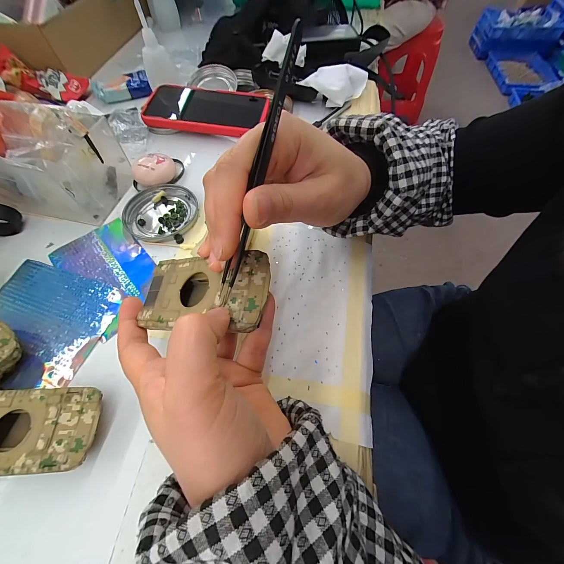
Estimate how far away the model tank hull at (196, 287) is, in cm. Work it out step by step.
Edge pixels: (149, 287), (269, 290)
True span across the line of sight ≈ 7.9 cm
Apparent span = √((269 - 149)² + (290 - 287)²) = 120 px
Focal length ≈ 250 px
Distance = focal length × true span / apparent span = 250 × 7.9 / 120 = 16.5 cm
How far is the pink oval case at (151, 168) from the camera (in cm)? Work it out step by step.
Edge pixels: (132, 169), (176, 169)
True span across the line of sight ≈ 5.3 cm
Apparent span = 176 - 132 = 44 px
Distance = focal length × true span / apparent span = 250 × 5.3 / 44 = 30.1 cm
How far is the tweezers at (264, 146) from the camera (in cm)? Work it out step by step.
Edge pixels: (300, 19), (220, 306)
True span across the line of sight ≈ 15.2 cm
Apparent span = √((300 - 220)² + (306 - 19)²) = 298 px
Distance = focal length × true span / apparent span = 250 × 15.2 / 298 = 12.8 cm
